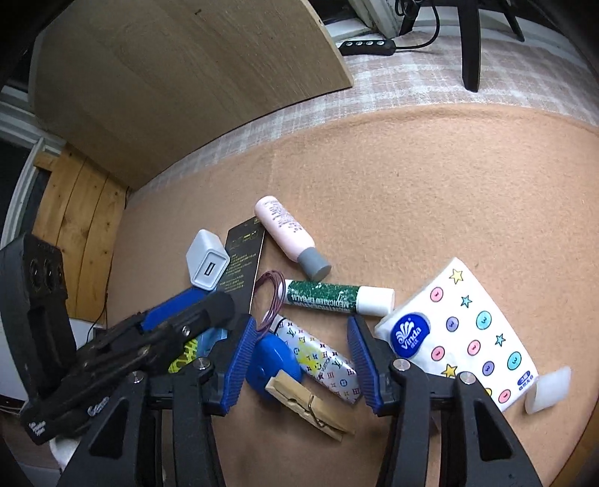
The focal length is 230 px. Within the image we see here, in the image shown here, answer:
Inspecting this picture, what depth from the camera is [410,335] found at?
8.8cm

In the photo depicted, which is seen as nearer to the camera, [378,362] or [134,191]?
[378,362]

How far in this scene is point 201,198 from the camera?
253mm

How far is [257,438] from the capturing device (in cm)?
14.5

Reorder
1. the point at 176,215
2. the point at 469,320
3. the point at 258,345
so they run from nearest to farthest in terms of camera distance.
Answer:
the point at 469,320 < the point at 258,345 < the point at 176,215

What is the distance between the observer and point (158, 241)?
29.9cm

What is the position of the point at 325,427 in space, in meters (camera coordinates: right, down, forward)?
(0.015, 0.099, 0.108)

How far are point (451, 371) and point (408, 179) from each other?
113 mm

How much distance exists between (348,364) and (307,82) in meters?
0.243

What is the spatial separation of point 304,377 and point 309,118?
0.220m

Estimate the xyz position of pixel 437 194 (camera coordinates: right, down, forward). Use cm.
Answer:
(8.3, -3.9, 11.7)

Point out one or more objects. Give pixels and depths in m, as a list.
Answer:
- patterned tube [325,359]: 0.123 m

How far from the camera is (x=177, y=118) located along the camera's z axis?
244mm

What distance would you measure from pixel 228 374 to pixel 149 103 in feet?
1.132

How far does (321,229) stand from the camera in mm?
156

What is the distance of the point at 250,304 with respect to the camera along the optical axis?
0.150m

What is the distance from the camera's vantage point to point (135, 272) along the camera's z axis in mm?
339

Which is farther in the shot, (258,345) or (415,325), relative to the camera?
(258,345)
